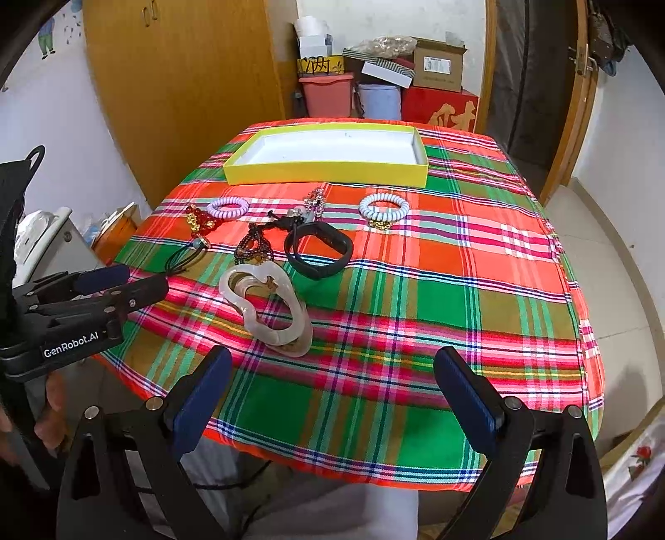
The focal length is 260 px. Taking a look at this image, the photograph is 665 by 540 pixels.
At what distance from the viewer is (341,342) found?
18.5 centimetres

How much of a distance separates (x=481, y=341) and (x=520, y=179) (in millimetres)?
320

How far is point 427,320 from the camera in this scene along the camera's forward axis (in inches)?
7.47

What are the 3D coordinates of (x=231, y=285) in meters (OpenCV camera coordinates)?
(-0.082, 0.005, 0.199)

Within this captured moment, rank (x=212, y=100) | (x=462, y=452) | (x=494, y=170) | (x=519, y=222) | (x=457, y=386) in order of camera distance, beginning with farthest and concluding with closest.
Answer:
(x=212, y=100) > (x=494, y=170) > (x=519, y=222) > (x=462, y=452) > (x=457, y=386)

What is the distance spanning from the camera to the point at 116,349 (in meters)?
0.186

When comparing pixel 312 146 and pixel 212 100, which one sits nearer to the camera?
pixel 312 146

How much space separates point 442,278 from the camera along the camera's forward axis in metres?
0.213

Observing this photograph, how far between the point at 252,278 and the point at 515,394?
0.231 meters

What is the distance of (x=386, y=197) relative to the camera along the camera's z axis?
28.1 centimetres

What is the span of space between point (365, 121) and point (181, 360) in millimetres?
540

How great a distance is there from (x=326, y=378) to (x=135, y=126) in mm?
1193

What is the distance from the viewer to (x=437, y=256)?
230mm

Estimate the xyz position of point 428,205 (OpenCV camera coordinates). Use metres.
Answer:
(0.114, -0.085, 0.276)

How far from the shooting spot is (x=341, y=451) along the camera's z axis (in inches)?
5.33

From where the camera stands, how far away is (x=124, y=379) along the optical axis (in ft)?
0.559

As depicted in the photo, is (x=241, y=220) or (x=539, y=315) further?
(x=241, y=220)
